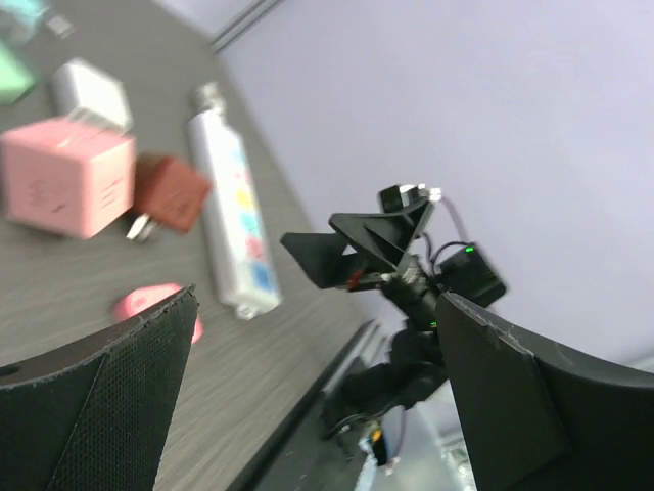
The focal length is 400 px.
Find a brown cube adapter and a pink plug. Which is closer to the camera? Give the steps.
Brown cube adapter: at (171, 191), depth ≈ 35.3 cm
Pink plug: at (141, 299), depth ≈ 31.3 cm
Compare the depths: 31.3 < 35.3
Closer: pink plug
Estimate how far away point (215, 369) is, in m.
0.36
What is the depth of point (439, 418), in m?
0.84
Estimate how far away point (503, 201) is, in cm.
77.9
